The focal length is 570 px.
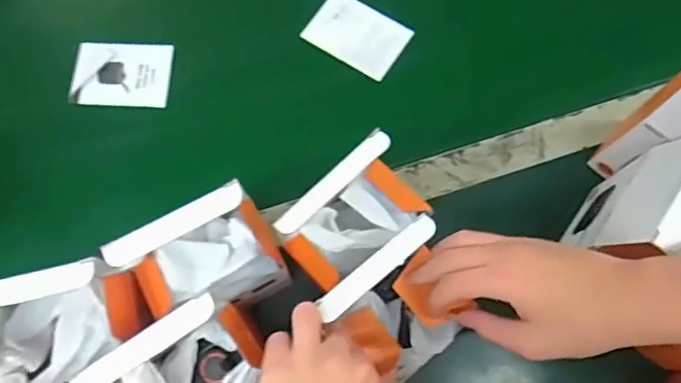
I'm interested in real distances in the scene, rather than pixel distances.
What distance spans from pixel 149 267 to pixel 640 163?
38.2 centimetres

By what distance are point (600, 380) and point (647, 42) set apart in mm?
734

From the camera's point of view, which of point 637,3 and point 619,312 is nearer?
point 619,312

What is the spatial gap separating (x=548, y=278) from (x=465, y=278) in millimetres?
49

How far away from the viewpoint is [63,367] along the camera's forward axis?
0.364m

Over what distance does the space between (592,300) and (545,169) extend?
0.255 metres

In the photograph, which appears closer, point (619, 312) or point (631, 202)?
point (619, 312)

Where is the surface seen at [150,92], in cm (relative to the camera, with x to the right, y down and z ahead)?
(-19.9, -10.4, 59.2)

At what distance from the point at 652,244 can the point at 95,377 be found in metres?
0.353

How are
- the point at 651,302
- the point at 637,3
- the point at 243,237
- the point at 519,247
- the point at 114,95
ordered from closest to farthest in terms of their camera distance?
the point at 651,302 < the point at 519,247 < the point at 243,237 < the point at 114,95 < the point at 637,3

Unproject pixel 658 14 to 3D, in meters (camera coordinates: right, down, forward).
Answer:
(0.558, -0.310, 1.008)

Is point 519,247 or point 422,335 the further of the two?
point 422,335

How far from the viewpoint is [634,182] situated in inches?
17.43

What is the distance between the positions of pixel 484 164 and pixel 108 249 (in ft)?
1.161

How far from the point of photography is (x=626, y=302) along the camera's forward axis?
1.093 ft

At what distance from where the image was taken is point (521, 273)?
0.355 meters

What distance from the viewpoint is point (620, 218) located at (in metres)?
0.427

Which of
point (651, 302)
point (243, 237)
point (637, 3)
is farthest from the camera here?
point (637, 3)

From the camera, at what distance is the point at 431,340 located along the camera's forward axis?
0.403 meters

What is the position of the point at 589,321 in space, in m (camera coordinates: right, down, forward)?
(0.145, 0.075, 0.342)

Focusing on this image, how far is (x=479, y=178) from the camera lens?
0.559m

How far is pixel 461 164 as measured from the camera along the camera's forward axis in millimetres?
559

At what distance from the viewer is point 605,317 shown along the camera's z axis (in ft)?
1.110
